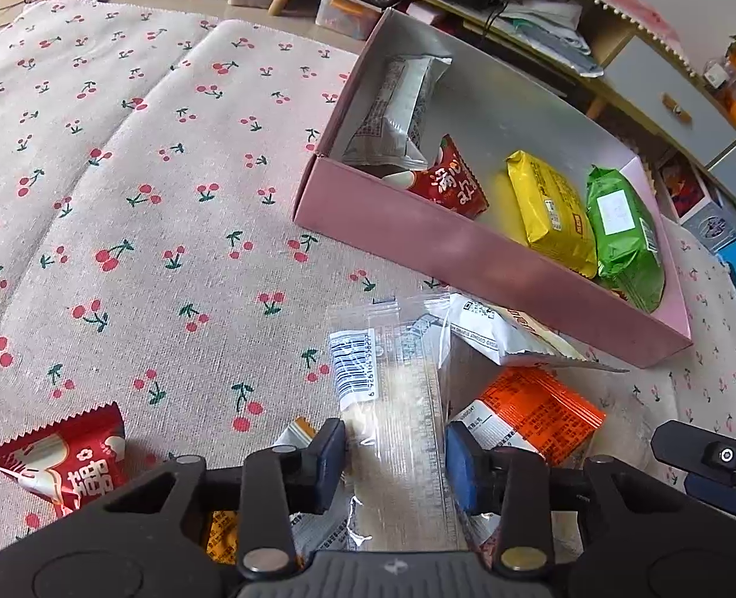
farther from lens, the red packet seen at [453, 182] or the green packet seen at [626, 237]: green packet
point-to-point distance the cherry-print cloth seen at [103, 195]–the pink box seen at [456, 244] (mm): 169
d(the grey packet seen at [397, 106], point [310, 3]) (mm): 971
camera distance difference the pink box seen at [456, 244] vs point [199, 350] (mm): 34
camera distance the grey packet seen at [397, 106] minus the cherry-print cloth seen at [103, 195] (mm): 48
